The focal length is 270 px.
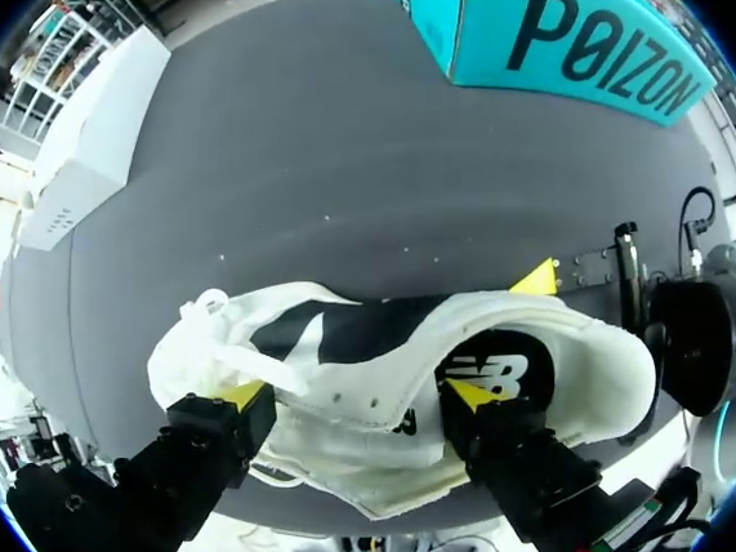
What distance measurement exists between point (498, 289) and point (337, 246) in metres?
0.116

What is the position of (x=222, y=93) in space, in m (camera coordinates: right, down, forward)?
(-0.161, -0.205, 0.221)

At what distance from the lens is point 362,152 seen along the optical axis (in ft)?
0.636

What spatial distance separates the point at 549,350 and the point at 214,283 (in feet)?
0.785

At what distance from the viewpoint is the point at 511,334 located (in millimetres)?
133

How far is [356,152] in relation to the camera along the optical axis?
0.194m

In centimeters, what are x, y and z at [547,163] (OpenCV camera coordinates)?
(15.1, -9.5, 17.9)

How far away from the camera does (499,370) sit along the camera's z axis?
0.131m

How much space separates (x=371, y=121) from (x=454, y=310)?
17.0 cm

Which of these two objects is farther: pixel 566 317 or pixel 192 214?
pixel 192 214

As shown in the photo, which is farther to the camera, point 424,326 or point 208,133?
point 208,133

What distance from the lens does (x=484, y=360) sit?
13.4 cm

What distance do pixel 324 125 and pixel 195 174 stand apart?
0.132 m

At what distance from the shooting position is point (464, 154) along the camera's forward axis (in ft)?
0.611

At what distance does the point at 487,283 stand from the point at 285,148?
18.8cm

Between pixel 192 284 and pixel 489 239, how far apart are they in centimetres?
23.8

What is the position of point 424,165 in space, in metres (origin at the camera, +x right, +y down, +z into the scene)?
(0.042, -0.082, 0.188)

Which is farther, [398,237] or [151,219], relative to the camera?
[151,219]

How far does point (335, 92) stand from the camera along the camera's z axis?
0.204 m

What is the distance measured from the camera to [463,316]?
0.321 feet

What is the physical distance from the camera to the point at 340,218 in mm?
190

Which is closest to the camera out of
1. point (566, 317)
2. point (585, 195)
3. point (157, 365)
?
point (566, 317)

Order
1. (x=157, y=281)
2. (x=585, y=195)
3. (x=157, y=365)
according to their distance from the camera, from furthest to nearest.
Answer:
(x=157, y=281) → (x=585, y=195) → (x=157, y=365)
